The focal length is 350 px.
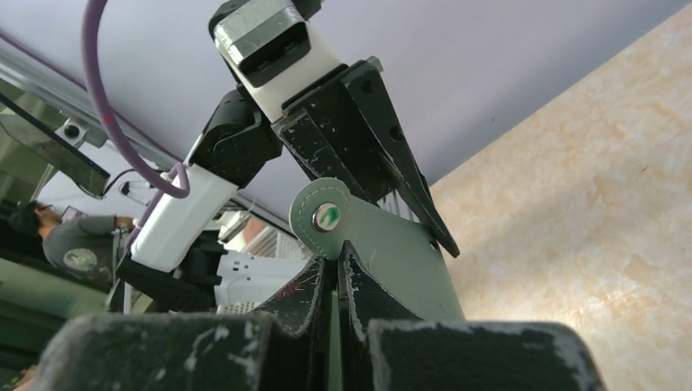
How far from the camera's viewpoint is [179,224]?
0.39m

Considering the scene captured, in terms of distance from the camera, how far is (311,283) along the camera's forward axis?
0.311ft

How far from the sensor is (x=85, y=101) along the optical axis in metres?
0.63

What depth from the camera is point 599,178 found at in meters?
0.47

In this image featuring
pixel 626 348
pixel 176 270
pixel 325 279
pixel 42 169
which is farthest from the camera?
pixel 42 169

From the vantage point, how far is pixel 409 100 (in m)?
0.66

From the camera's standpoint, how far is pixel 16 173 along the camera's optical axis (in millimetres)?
3740

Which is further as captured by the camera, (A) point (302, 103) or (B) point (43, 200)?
(B) point (43, 200)

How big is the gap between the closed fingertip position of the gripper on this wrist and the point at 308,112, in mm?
95

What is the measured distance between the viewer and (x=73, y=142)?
25.16 inches

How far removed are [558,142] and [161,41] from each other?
2.168ft

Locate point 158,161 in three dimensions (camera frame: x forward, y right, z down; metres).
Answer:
(0.709, -0.379, -0.073)

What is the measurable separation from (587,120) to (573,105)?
0.151 feet

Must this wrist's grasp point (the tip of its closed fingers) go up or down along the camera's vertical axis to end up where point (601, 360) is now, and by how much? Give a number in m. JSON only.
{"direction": "down", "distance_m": 0.155}

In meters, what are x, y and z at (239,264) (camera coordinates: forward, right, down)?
(0.482, -0.146, 0.091)

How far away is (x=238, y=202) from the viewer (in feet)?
2.61

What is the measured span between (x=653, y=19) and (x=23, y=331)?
21.243 feet

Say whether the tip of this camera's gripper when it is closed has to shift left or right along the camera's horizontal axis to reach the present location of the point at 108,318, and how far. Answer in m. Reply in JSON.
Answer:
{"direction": "left", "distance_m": 0.019}

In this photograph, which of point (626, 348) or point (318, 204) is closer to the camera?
point (318, 204)

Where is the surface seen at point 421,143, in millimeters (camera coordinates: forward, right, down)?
(726, 155, -112)

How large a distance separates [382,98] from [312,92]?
0.04 m

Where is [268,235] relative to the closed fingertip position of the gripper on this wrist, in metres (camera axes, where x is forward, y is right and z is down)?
(0.806, -0.207, 0.080)

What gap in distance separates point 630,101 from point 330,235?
22.48 inches

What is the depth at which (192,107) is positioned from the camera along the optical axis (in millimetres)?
657

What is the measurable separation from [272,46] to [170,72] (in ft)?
1.73

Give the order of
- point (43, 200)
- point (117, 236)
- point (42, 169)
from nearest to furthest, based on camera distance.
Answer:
point (117, 236) < point (43, 200) < point (42, 169)

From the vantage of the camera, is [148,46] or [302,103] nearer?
[302,103]
